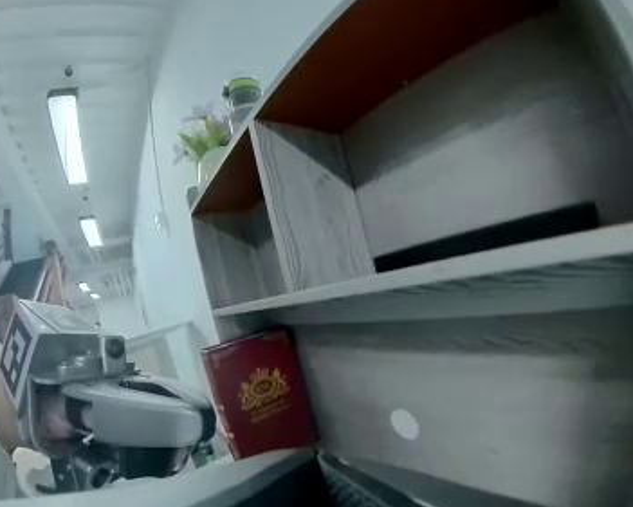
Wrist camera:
I'd like the distance from the camera to the surface at (x=222, y=347). Report lengths in cm. Tell me briefly.
It's about 44.7 cm away.
Between the surface at (x=558, y=253) and the surface at (x=473, y=156), how far is it (cm)? Tell me briefly.
About 17.7 cm, straight-line.
Say how far the surface at (x=271, y=379) is from the surface at (x=222, y=347). Report lengths in cm. Tell me briefly.
Around 11.4 cm.
Now find how far the surface at (x=109, y=313) is from the surface at (x=428, y=466). Report lengths in cm. Tell me briefly.
I'd say 573.7 cm.
Of the surface at (x=271, y=379) and the surface at (x=558, y=253), which one is farther from the camera? Tell me briefly.
The farther one is the surface at (x=271, y=379).
Find how much deeper the surface at (x=109, y=313) is than the surface at (x=473, y=156) in this image. Report lengths in cm. Tell me briefly.
It's 405.6 cm farther away.
